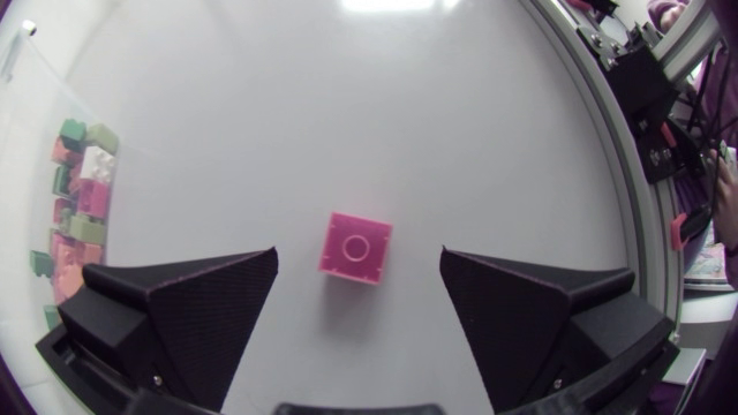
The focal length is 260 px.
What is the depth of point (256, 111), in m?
0.178
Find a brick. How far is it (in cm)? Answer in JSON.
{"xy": [356, 244], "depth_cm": 13.1}
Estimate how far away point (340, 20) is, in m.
0.200
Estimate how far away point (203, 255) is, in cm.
15.1
